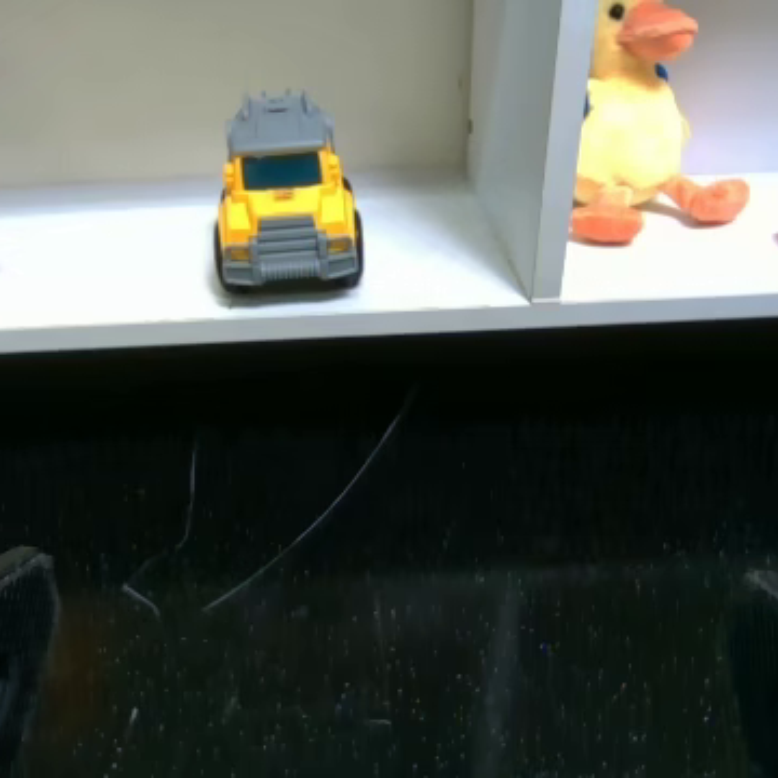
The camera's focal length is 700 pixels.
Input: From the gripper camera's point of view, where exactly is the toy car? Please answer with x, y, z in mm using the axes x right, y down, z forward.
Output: (-25, -60, 275)
